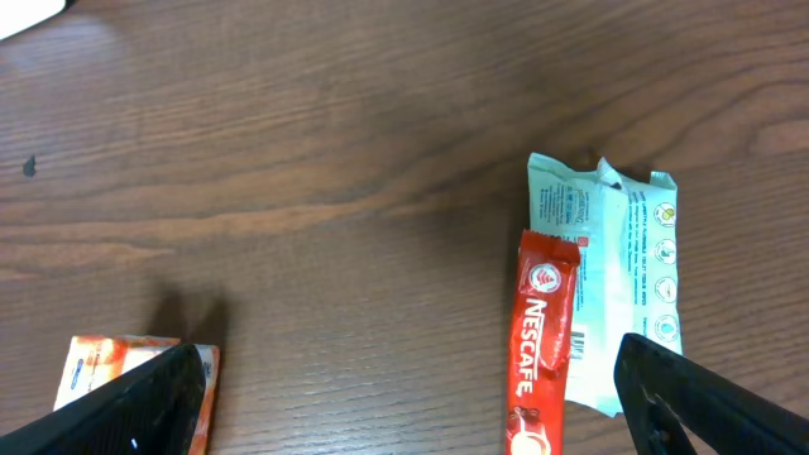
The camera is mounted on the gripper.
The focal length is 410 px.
Question: Sideways move to line up with the Nescafe stick, please.
Answer: right 6.8 centimeters

Question: Sideways move to line up with the pale sachet, please.
Answer: right 11.5 centimeters

Question: What forward advance puts the fingertips level with the pale sachet?
Answer: about 11.2 centimeters

Question: How much more forward travel do the fingers need to be level with the Nescafe stick?
Answer: about 8.6 centimeters

